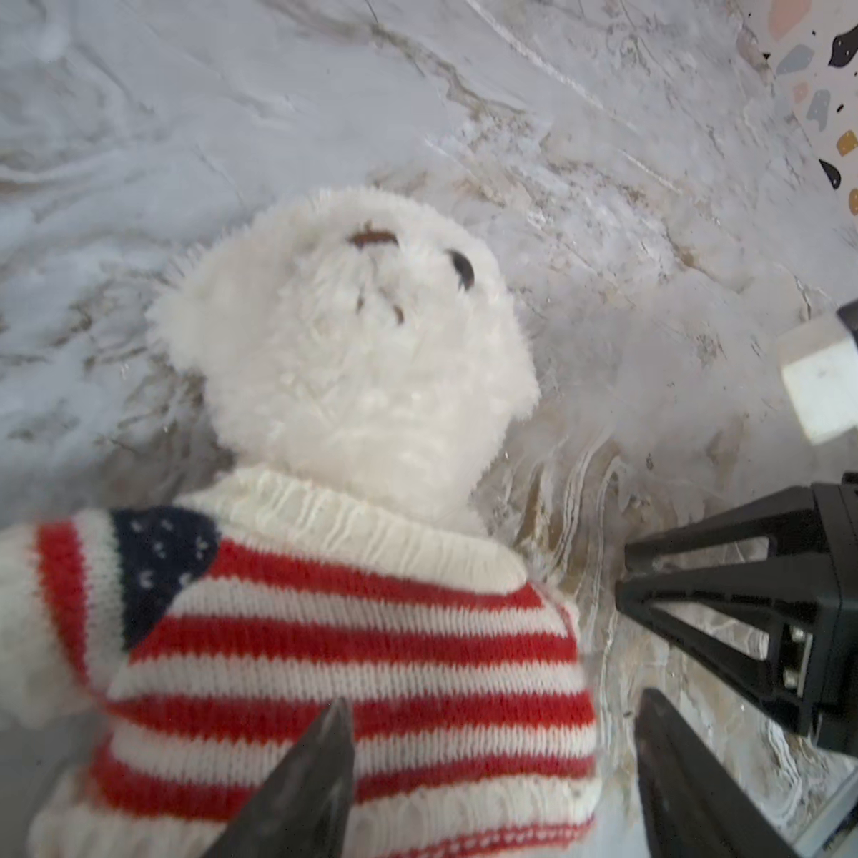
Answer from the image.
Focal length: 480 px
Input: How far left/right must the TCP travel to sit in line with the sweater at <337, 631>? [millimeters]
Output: 39 mm left.
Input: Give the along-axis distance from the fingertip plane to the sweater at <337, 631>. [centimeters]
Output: Roughly 3.0 cm.
